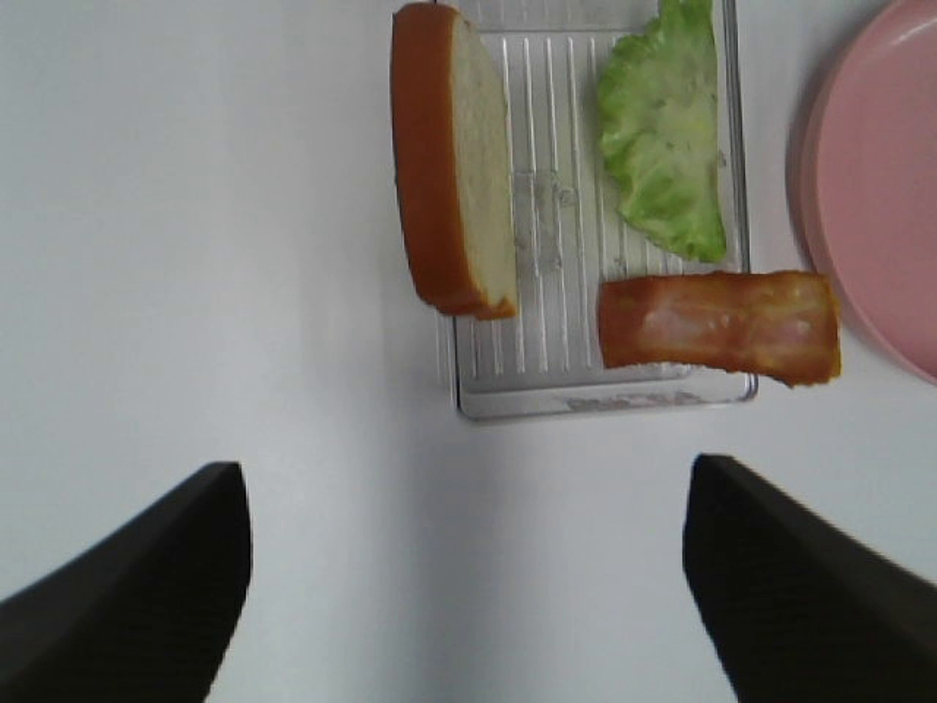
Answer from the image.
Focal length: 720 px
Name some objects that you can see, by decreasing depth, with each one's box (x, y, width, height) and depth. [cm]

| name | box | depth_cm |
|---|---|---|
| pink plate | [798, 0, 139, 382] | 37.3 |
| clear plastic tray | [439, 0, 318, 420] | 35.6 |
| green lettuce leaf | [599, 0, 127, 262] | 30.8 |
| bacon strip | [597, 271, 243, 116] | 29.3 |
| bread slice | [391, 3, 126, 316] | 22.0 |

